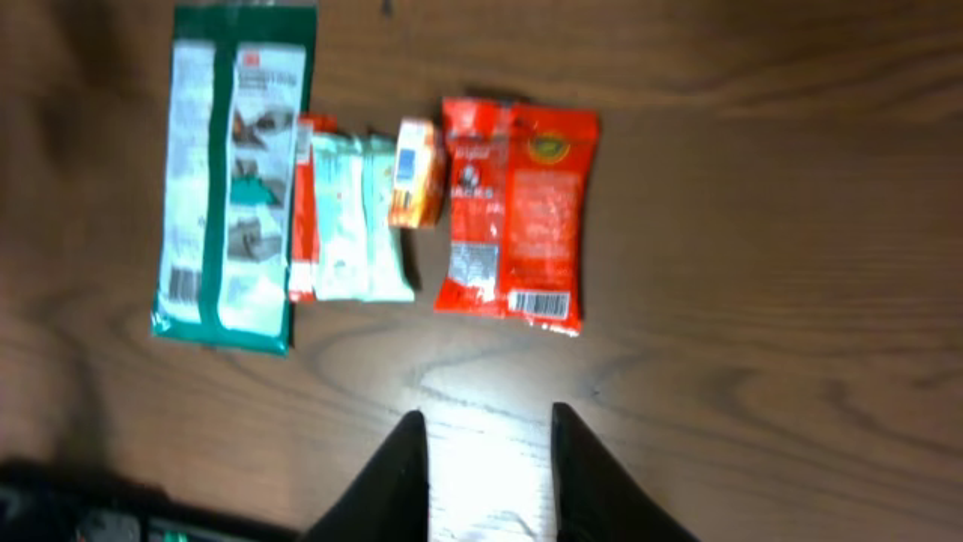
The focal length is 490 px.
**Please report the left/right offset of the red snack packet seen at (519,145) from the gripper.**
0.029 metres right

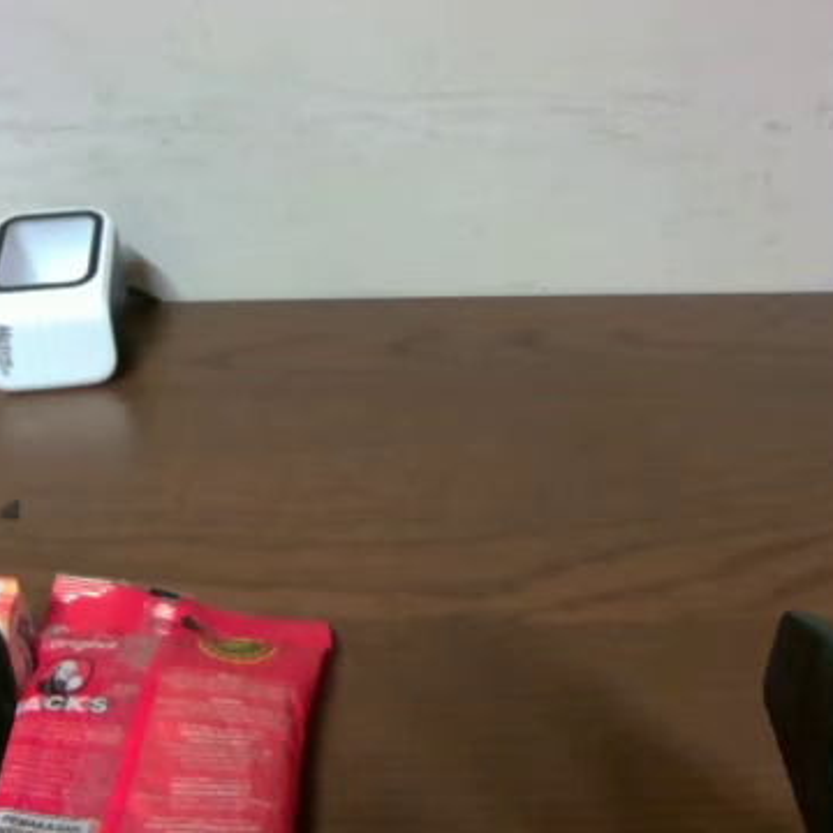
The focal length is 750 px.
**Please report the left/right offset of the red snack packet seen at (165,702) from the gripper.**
0.069 metres left

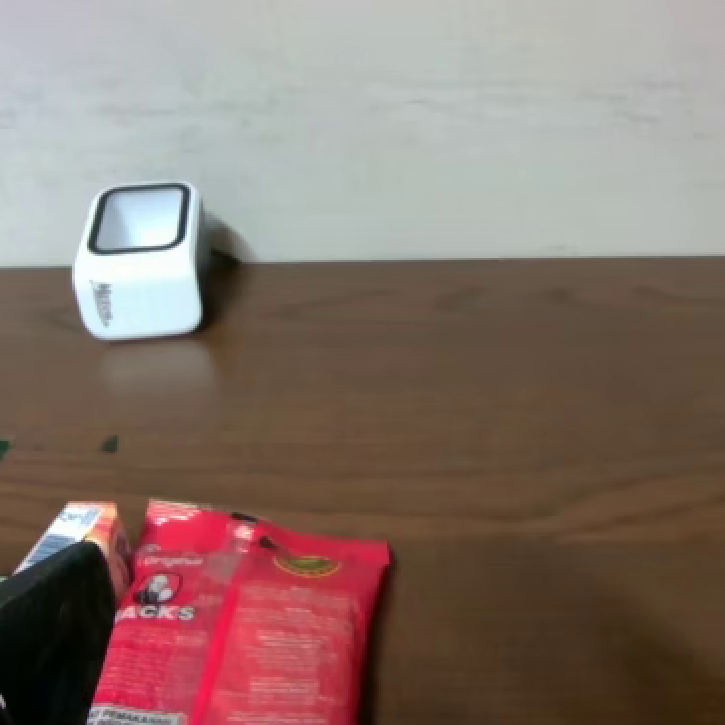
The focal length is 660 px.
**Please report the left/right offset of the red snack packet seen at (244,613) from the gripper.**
0.069 metres left

